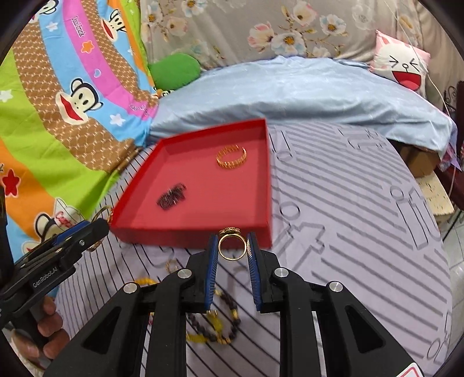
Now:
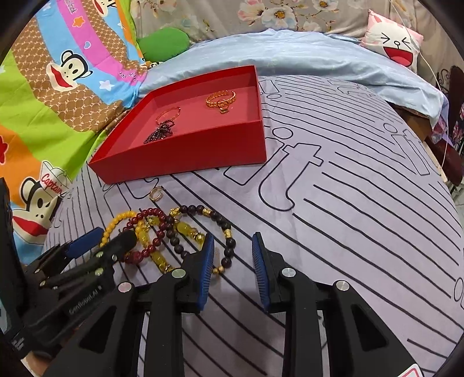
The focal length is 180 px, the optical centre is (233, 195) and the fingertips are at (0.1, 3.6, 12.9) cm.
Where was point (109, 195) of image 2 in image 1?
[127, 256]
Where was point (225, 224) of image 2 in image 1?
[232, 304]
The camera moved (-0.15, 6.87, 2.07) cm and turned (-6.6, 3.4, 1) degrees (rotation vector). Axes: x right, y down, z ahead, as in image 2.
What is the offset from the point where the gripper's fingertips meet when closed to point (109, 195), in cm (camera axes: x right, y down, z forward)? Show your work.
Match in image 1: (127, 256)
Lens distortion: too large to triangulate
Estimated depth ≈ 21.6 cm
Right of the camera ≈ -17.9 cm
Down from the camera ≈ 0.1 cm
From the fingertips = (right, down, depth) − fingertips = (-17.9, 0.1, 21.6) − (0.1, 3.6, 12.9) = (-18.0, -3.5, 8.7) cm
Would closing now pinch that exact spot? no
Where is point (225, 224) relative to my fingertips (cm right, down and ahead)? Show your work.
Match in image 1: (232, 304)
Lens distortion: too large to triangulate
Estimated depth ≈ 14.8 cm
Right of the camera = (x − centre x) × depth ÷ focal length = (225 − 233) × 14.8 ÷ 180 = -0.7 cm
Down from the camera = (y − centre y) × depth ÷ focal length = (224 − 195) × 14.8 ÷ 180 = 2.4 cm
From the fingertips = (right, down, depth) − fingertips = (-0.7, 2.4, 14.8) − (0.1, 3.6, 12.9) = (-0.8, -1.2, 1.9) cm
Would closing now pinch that exact spot? no
